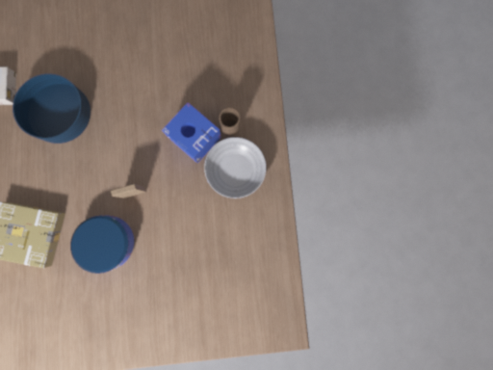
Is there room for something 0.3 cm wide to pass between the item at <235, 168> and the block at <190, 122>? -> yes
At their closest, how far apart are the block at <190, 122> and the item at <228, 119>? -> 0.7 cm
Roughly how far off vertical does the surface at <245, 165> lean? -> 89°
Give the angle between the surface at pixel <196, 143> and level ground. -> 1°
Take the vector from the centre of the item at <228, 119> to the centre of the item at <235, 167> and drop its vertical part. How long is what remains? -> 7.1 cm
